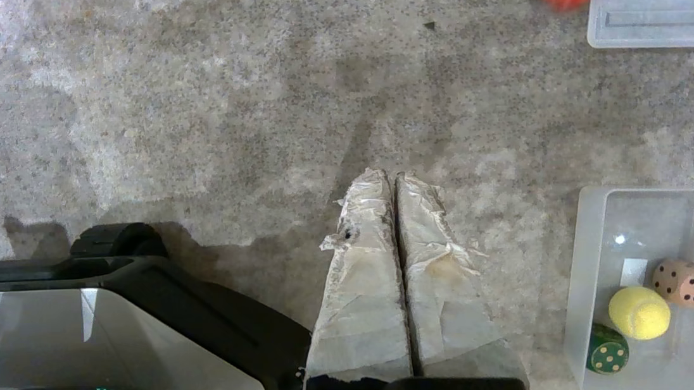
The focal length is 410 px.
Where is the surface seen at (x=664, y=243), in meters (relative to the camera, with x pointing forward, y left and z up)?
(0.536, -0.427, -0.066)

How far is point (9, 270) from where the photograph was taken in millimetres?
370

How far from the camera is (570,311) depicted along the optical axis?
0.554m

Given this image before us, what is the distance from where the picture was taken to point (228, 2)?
1.718 ft

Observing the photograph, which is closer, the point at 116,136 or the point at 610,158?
the point at 610,158

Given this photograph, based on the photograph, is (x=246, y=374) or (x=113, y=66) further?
(x=113, y=66)

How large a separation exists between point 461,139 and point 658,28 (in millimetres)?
264

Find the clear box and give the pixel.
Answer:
(589, 282)

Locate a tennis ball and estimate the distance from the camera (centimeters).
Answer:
(639, 312), 49.9 centimeters

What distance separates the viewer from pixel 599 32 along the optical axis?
1.612 feet

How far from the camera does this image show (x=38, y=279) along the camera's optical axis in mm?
354

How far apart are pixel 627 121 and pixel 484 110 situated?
0.181 m

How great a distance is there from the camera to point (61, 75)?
0.559 meters

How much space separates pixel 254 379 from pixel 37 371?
0.187 metres

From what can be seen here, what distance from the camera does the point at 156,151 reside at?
0.568m

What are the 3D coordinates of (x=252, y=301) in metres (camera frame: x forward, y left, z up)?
(0.593, 0.136, -0.156)

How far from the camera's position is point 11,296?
0.340 m

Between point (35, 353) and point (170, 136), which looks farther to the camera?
point (170, 136)

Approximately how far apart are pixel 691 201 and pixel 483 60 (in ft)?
1.088

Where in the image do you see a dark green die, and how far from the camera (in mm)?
[608, 354], 514 mm
